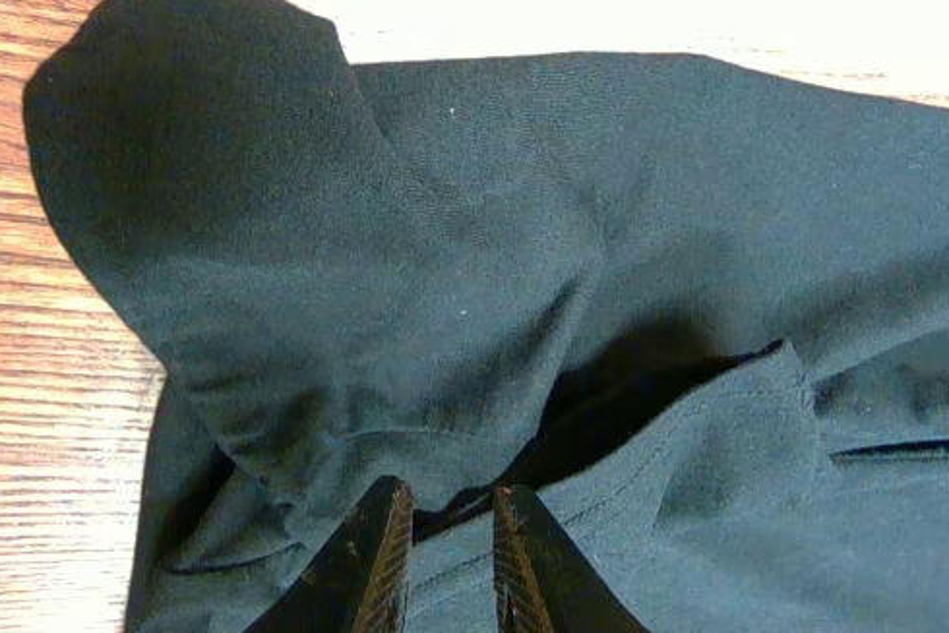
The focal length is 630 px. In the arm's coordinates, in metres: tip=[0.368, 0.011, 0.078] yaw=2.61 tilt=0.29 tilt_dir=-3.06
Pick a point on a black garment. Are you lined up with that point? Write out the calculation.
Black garment: at (419, 248)
Where the gripper would land: (384, 329)
Gap right in the picture ≈ 0.009 m
Gap up in the picture ≈ 0.023 m
Picture right, in the arm's axes = (cos(yaw), sin(yaw)) = (cos(2.61), sin(2.61)) = (-0.862, 0.507)
Picture up, in the arm's axes = (-sin(yaw), cos(yaw)) = (-0.507, -0.862)
Move = gap right · picture right + gap up · picture up = 0.009 · (-0.862, 0.507) + 0.023 · (-0.507, -0.862) = (-0.019, -0.015) m
Target = tip + move = (0.368, 0.011) + (-0.019, -0.015) = (0.349, -0.004) m
Length of the move = √((-0.019)² + (-0.015)²) = 0.024 m
Lined up (within 0.02 m)? 0.024 ≥ 0.02, so no
